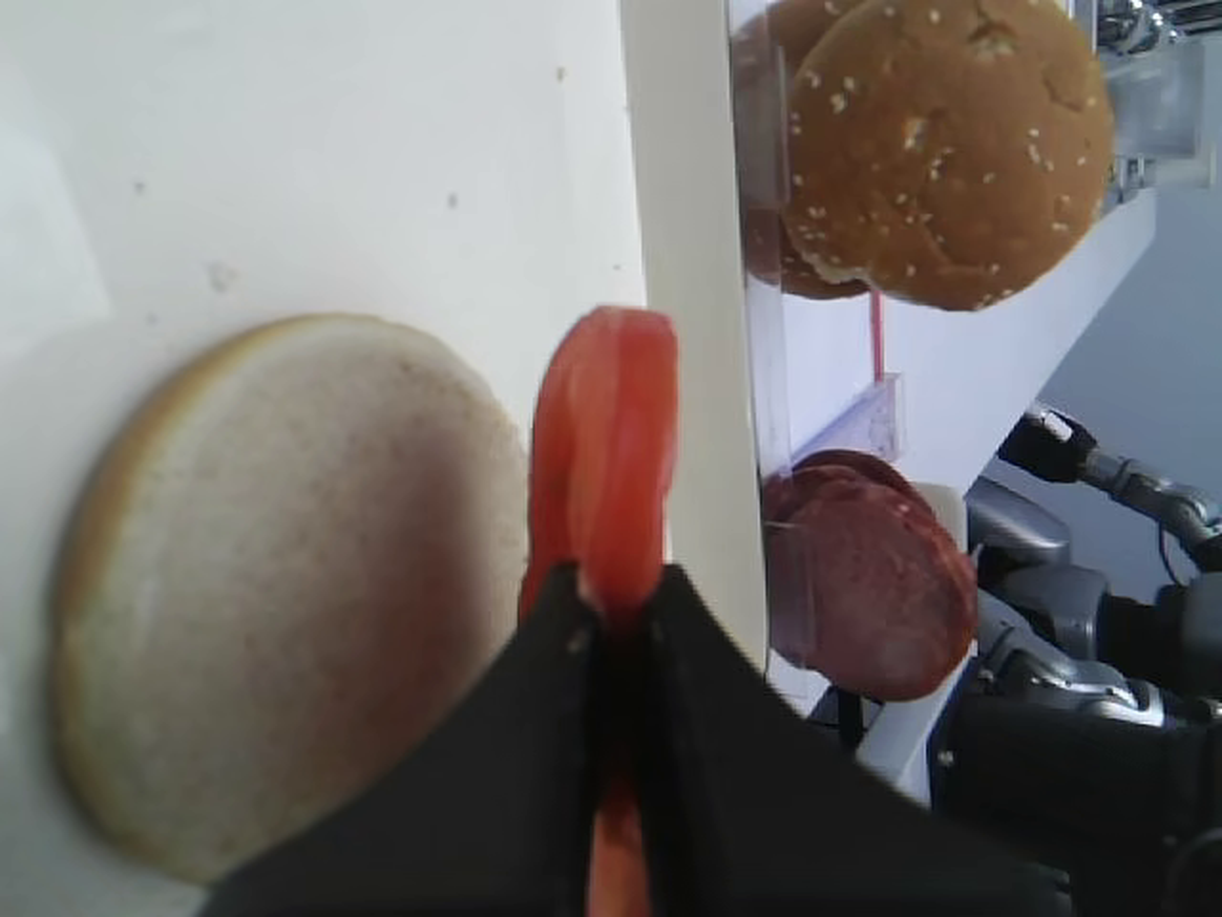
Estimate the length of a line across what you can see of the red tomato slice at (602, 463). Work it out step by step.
Physical size: about 3.6 cm
Edge pixels: (594, 603), (613, 305)
Size in the image = sqrt((613 - 594)^2 + (603 - 305)^2) = 299 px
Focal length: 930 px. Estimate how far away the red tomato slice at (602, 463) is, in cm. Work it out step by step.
Depth = focal length * physical size / size in the image = 930 * 3.6 / 299 = 11.2 cm
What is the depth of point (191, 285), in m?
0.14
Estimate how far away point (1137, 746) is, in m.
0.40
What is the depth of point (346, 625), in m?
0.15
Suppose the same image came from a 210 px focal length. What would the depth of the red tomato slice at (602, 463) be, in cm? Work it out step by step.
Depth = focal length * physical size / size in the image = 210 * 3.6 / 299 = 2.5 cm
